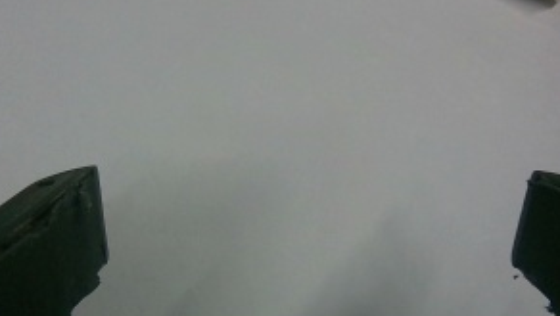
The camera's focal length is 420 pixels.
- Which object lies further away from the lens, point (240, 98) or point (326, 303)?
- Point (240, 98).
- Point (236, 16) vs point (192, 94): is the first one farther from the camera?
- Yes.
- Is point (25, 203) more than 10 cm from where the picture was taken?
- No.
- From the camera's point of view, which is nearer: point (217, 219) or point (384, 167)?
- Point (217, 219).
